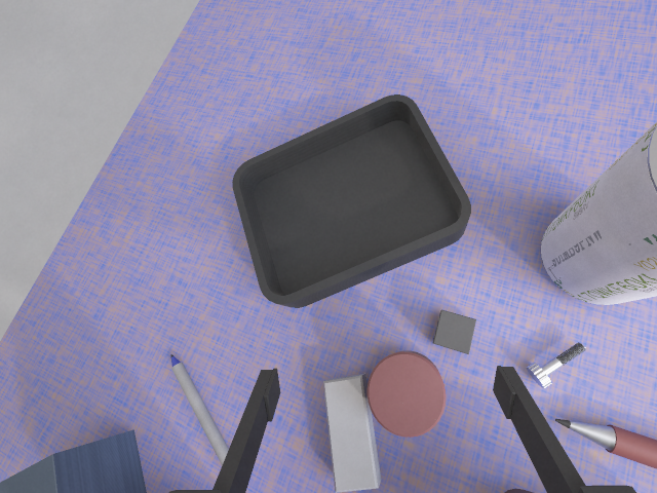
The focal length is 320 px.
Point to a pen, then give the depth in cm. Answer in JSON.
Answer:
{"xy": [200, 410], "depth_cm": 24.1}

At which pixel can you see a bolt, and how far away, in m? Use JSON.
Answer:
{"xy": [553, 365], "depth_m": 0.180}

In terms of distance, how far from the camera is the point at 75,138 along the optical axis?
134.2 centimetres

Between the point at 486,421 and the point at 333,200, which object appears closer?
the point at 486,421

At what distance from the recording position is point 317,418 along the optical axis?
222 mm

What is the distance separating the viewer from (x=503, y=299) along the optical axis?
0.21 metres

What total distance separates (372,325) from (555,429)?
12.7 centimetres

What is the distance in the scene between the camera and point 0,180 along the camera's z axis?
1.39 metres

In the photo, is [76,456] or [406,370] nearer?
[406,370]

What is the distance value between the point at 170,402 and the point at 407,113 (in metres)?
0.29

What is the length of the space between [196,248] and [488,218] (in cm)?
23.8

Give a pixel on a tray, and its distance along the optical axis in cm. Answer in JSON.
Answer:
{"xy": [348, 202], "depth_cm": 25.7}

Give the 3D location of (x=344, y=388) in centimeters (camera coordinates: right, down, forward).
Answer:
(1.1, 9.1, 20.7)

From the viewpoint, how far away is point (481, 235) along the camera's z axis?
22.2cm

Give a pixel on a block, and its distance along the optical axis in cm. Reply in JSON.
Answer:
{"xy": [351, 434], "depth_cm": 19.8}

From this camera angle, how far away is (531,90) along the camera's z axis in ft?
0.79

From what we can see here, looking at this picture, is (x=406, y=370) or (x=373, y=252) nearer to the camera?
(x=406, y=370)

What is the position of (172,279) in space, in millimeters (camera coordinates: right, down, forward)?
(-128, 28, 288)

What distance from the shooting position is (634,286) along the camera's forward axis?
0.449 ft

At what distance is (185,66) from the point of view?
0.36 meters

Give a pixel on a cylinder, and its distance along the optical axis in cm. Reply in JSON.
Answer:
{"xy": [407, 393], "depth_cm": 18.1}

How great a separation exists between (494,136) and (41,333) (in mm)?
417
